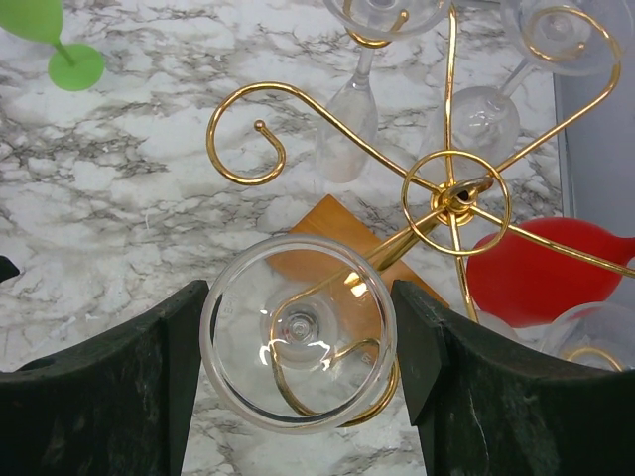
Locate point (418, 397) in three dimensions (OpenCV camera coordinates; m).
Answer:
(0.029, 0.047, 0.115)

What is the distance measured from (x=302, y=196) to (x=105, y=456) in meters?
0.465

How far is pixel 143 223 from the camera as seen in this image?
1.656ft

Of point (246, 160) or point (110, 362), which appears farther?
point (246, 160)

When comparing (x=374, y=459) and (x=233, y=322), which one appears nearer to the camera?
(x=233, y=322)

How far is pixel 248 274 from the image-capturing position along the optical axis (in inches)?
5.79

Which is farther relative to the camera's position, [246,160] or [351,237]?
[246,160]

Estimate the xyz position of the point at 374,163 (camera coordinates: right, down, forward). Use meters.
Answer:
(0.077, -0.107, 0.546)

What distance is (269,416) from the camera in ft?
0.428

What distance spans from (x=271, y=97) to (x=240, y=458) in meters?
0.471

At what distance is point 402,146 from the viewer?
0.555 metres

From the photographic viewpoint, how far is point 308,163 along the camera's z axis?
1.770 feet

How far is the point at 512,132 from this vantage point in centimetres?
29.3

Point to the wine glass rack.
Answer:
[458,201]

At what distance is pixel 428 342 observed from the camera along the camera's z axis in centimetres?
10.4

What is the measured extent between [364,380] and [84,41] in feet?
2.098

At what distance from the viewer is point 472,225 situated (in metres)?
0.535
